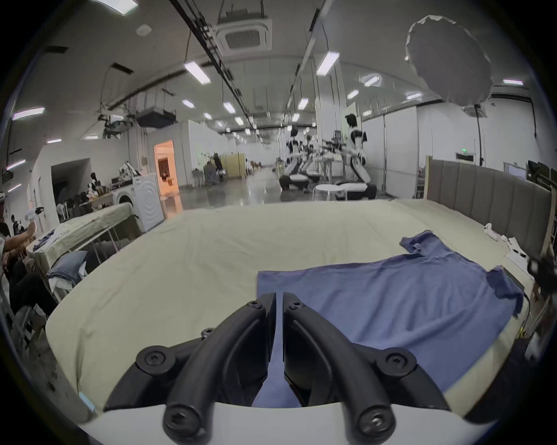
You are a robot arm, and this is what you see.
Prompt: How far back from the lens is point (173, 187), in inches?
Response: about 259.8 inches

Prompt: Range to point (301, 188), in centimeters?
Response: about 391.9 centimeters

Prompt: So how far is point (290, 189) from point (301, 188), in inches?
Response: about 11.1 inches

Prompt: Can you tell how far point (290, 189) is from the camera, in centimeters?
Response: about 405.8 centimeters

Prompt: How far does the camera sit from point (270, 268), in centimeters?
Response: about 40.7 centimeters

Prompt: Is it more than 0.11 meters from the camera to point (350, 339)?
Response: yes

